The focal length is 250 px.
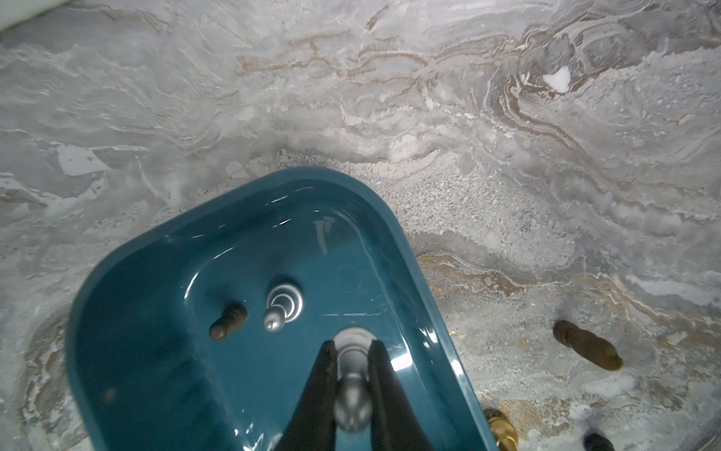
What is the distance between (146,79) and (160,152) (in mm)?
49

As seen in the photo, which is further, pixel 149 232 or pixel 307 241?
pixel 307 241

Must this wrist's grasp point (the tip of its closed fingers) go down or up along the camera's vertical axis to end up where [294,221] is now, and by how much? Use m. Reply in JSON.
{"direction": "up", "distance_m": 0.045}

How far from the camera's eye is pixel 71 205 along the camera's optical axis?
174 millimetres

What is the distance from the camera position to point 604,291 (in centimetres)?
18.7

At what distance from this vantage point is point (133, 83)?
177 millimetres

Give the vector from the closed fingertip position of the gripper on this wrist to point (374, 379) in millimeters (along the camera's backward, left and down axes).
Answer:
(21, -6, -4)

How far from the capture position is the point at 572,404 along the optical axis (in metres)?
0.186

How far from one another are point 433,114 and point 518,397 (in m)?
0.204

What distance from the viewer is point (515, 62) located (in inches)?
7.31

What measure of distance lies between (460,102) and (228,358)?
236 mm

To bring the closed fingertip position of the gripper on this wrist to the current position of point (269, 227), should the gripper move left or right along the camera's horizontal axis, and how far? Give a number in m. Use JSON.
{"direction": "left", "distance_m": 0.059}

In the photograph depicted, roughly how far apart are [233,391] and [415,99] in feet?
0.758

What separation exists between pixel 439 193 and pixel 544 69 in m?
0.117

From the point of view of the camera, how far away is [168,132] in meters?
0.177

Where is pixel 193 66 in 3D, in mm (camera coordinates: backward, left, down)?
(-178, 114, -97)

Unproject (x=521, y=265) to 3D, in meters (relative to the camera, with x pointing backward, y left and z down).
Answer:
(-0.185, -0.122, 0.036)

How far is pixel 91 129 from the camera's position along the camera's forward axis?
0.175m

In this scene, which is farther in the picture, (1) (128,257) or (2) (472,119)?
(2) (472,119)

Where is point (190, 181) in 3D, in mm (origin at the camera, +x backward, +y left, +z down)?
(-177, 116, -21)

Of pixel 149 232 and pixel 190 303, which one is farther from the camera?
pixel 190 303

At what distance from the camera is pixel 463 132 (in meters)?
0.184

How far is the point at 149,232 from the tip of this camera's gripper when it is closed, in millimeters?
105

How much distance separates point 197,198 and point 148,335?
83 millimetres

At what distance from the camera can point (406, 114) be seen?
0.600 feet
